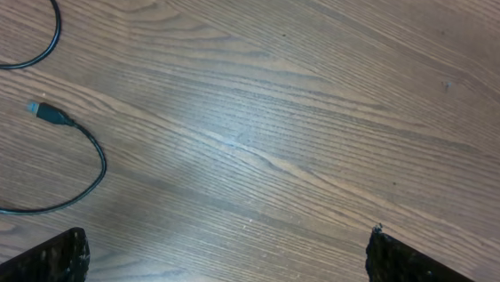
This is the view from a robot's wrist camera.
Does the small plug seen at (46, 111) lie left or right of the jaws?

left

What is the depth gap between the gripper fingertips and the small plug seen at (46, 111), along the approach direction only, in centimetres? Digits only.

21

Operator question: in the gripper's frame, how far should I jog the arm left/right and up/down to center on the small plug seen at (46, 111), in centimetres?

left: 19, down: 3

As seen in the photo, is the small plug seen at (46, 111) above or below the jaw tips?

above

